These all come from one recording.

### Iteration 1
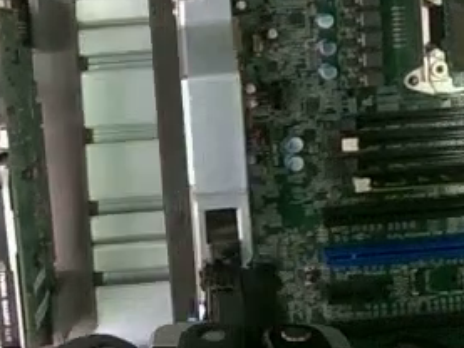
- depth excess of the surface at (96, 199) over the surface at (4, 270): 8 cm

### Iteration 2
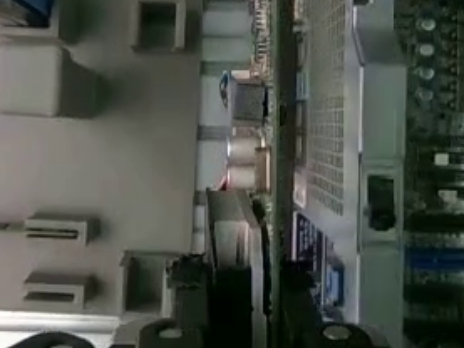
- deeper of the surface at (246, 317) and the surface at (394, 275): the surface at (394, 275)
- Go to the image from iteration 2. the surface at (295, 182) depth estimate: 39 cm
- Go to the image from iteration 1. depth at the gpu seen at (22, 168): 29 cm
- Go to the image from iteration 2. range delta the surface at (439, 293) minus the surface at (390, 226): 16 cm
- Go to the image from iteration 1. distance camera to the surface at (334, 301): 36 cm
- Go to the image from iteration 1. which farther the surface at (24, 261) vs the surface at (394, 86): the surface at (394, 86)
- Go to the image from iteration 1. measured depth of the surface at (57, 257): 36 cm
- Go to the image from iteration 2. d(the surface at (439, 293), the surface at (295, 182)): 11 cm
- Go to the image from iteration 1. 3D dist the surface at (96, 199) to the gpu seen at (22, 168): 8 cm
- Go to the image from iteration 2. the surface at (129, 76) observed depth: 40 cm
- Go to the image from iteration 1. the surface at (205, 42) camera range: 20 cm
